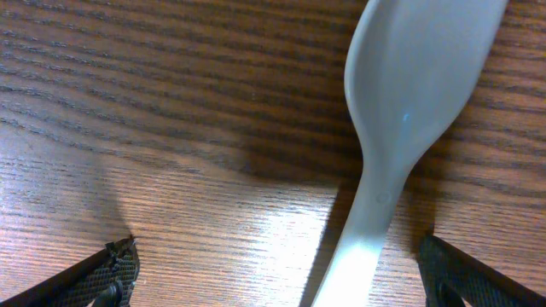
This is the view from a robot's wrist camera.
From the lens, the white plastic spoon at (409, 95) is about 0.07 metres away.
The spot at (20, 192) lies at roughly 0.09 metres from the camera.
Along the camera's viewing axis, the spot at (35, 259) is 0.10 metres out.
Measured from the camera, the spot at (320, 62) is 0.07 metres away.
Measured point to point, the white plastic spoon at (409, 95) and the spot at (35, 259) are 0.13 metres apart.
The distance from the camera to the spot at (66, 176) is 0.09 metres.
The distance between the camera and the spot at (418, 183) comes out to 0.09 metres.
